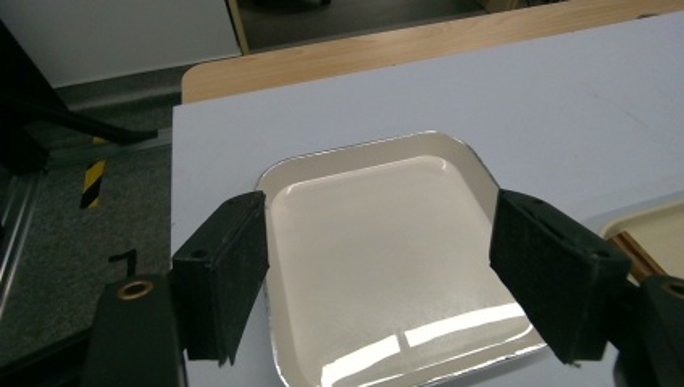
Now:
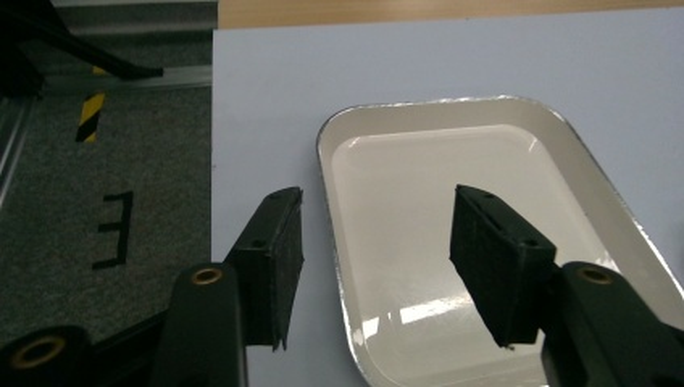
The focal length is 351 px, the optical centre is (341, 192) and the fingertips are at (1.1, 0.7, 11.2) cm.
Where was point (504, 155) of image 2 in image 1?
[422, 183]
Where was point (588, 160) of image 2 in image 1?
[488, 179]
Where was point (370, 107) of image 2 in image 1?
[298, 158]
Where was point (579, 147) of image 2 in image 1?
[481, 168]
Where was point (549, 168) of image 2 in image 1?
[462, 189]
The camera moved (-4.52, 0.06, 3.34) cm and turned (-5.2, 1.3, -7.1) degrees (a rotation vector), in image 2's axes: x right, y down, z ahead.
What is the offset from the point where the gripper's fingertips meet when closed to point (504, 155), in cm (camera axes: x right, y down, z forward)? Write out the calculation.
Same point in image 1: (422, 183)
Lens distortion: small
Without the rotation = (422, 183) rotated by (5.2, -1.3, 7.1) degrees = (417, 161)
Disparity in x = 417 - 504 = -87 px
Pixels from centre = 417 - 341 = 76 px
Depth = (focal length * move right - pixels from centre * move ahead) / disparity = (351 * (-4.52) - 76 * 3.34) / (-87) = (-1586.52 - 253.84) / (-87) = -1840.36 / (-87) = 21.2 cm
Right of the camera = (x - centre x) * depth / focal length = (504 - 341) * 21.2 / 351 = 9.8 cm
Down from the camera = (y - centre y) * depth / focal length = (155 - 192) * 21.2 / 351 = -2.2 cm
Offset = (right, down, depth) - fingertips = (9.8, -2.2, 21.2) - (1.1, 0.7, 11.2) = (8.7, -2.9, 10.0) cm
If I closed now, would that point be between the fingertips? no
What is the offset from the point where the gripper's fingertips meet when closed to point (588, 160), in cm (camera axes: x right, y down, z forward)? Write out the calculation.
Same point in image 1: (488, 179)
Lens distortion: small
Without the rotation = (488, 179) rotated by (5.2, -1.3, 7.1) degrees = (482, 165)
Disparity in x = 482 - 588 = -106 px
Pixels from centre = 482 - 341 = 141 px
Depth = (focal length * move right - pixels from centre * move ahead) / disparity = (351 * (-4.52) - 141 * 3.34) / (-106) = (-1586.52 - 470.94) / (-106) = -2057.46 / (-106) = 19.4 cm
Right of the camera ≈ 13.8 cm
Down from the camera ≈ -1.8 cm
Offset = (right, down, depth) - fingertips = (13.8, -1.8, 19.4) - (1.1, 0.7, 11.2) = (12.7, -2.5, 8.2) cm
If I closed now, would that point be between the fingertips? no
